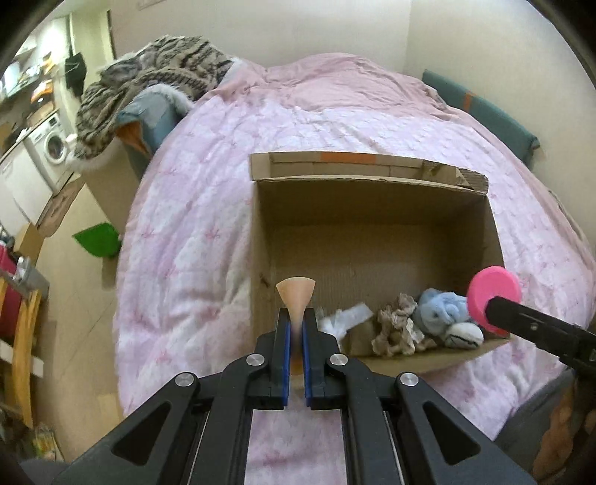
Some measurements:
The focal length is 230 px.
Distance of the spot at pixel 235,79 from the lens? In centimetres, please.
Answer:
I'd estimate 71.0 cm.
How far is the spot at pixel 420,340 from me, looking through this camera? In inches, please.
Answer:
Roughly 8.6 in.
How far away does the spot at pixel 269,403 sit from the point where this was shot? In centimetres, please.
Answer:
6.7 cm, roughly.
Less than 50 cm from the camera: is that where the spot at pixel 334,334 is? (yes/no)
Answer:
yes
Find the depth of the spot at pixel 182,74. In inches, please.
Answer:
The camera is 17.2 in from the spot at pixel 182,74.
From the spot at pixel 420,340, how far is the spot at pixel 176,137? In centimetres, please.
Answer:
Roughly 57.0 cm.
